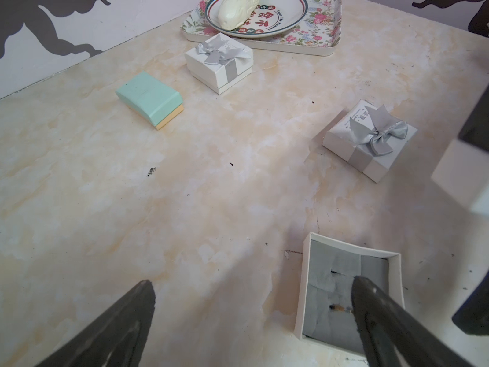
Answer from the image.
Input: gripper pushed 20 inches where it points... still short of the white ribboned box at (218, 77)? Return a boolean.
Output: false
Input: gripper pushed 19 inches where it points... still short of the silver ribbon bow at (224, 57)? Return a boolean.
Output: false
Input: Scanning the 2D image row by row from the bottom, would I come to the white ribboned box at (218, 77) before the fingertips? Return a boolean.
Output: False.
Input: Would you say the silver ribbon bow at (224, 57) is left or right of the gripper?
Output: Hmm, left.
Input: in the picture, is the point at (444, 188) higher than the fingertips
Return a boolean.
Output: True.
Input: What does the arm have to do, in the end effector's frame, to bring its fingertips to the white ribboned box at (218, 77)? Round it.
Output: It's 2 inches to the left, 3 inches up and 10 inches forward in the gripper's frame.
